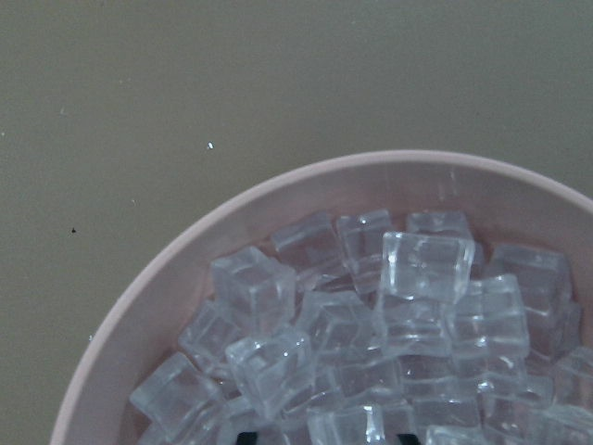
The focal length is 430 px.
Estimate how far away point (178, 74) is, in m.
0.228
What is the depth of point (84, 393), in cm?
11.9
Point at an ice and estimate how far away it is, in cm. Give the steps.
Location: (361, 232)
Edge pixels: (361, 214), (378, 283)
Span in pixels = √((378 − 361)² + (283 − 214)²) = 71 px
Real span ≈ 2.5 cm
Depth = focal length × real span ÷ span in pixels = 430 × 2.5 ÷ 71 = 15.1 cm
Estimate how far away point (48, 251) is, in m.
0.215
